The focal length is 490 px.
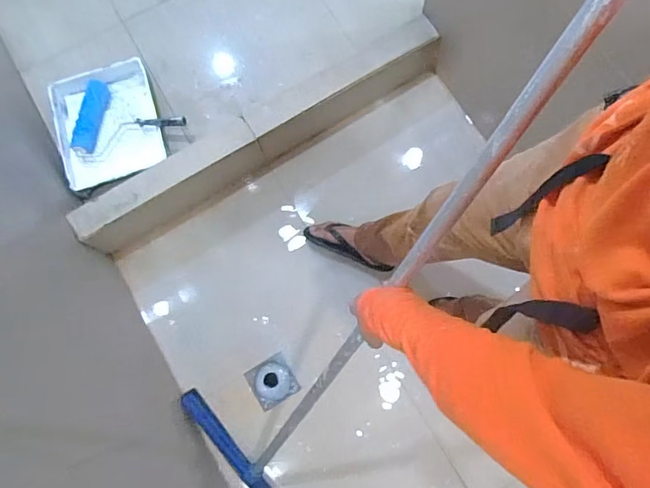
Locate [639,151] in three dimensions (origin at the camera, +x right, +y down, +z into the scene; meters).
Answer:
(0.219, -0.065, 0.331)

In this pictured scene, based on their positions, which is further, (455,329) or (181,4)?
(181,4)

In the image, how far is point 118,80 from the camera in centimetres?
145.6

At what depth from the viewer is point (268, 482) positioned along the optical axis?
3.989ft

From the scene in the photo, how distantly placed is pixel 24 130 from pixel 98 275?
0.481 m

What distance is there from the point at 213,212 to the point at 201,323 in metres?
0.313

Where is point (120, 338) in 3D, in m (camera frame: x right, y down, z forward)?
(-0.530, 0.244, 1.285)

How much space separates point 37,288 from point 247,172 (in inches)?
23.65

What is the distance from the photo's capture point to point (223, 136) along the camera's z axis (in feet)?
4.213

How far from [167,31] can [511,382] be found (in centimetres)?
153.3

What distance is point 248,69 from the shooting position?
1494 mm

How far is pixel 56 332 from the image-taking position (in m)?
1.206

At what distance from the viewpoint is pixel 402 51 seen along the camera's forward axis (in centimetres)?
131.4

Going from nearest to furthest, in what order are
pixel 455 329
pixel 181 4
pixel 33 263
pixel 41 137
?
pixel 455 329, pixel 33 263, pixel 41 137, pixel 181 4

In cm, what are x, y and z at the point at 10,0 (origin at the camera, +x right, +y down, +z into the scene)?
(-97.5, -75.6, 152.1)

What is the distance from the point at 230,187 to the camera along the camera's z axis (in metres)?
1.402

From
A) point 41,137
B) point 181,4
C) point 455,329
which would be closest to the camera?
point 455,329

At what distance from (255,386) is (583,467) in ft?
3.747

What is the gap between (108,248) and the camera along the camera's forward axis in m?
1.328

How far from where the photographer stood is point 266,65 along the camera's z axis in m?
1.495

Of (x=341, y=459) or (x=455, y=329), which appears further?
(x=341, y=459)

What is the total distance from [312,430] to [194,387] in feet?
1.099

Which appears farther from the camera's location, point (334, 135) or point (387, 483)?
point (334, 135)
